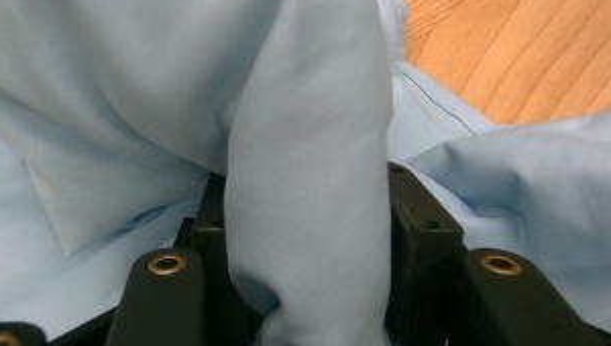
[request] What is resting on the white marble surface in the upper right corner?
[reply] The surface in the upper right corner is not white marble but orange-brown with a wood grain, and light blue fabric lies on it.
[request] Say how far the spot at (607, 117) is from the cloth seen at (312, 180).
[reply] About 0.133 m, straight-line.
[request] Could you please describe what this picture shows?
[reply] A black gripper is holding a fold of light blue fabric above a wooden surface.
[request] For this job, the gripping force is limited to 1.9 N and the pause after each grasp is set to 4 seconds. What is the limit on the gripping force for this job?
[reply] The gripping force is limited to 1.9 N.
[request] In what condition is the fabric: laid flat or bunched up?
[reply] Bunched up and creased.
